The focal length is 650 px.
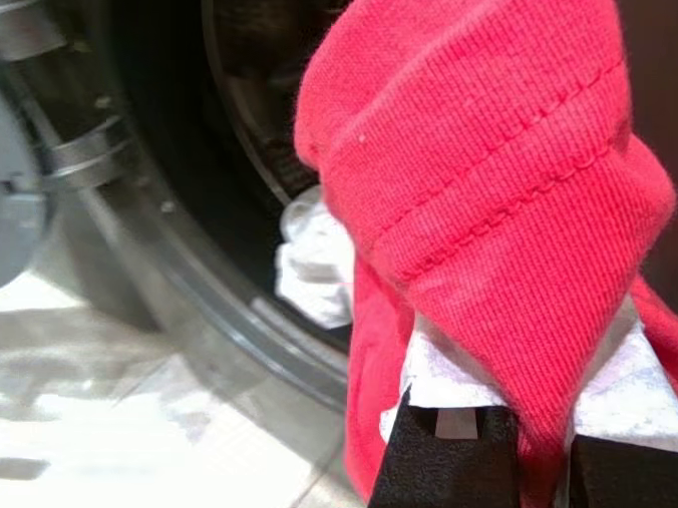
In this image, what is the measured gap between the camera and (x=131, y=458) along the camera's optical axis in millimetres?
1018

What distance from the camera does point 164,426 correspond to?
1.044 metres

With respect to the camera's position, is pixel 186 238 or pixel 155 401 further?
pixel 155 401

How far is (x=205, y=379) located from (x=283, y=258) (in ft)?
1.343

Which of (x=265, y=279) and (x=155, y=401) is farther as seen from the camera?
(x=155, y=401)

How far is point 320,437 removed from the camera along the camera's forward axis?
33.22 inches

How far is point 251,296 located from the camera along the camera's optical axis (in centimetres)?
74.7

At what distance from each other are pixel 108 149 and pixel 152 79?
0.295 ft

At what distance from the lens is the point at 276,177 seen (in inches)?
29.75

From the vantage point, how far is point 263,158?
751mm

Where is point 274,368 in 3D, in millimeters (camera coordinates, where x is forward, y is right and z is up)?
(737, -67, -125)

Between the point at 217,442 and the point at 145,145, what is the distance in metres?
0.521

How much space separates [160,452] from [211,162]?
0.506m

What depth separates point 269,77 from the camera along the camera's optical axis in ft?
2.372

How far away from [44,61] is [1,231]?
0.194m

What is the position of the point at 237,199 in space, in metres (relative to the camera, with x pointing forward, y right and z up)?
(0.733, -0.104, 0.059)

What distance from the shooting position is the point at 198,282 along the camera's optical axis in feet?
2.517

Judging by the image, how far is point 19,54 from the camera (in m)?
0.600

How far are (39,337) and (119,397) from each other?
198mm

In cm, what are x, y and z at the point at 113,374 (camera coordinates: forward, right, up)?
(111.6, -34.9, -19.2)
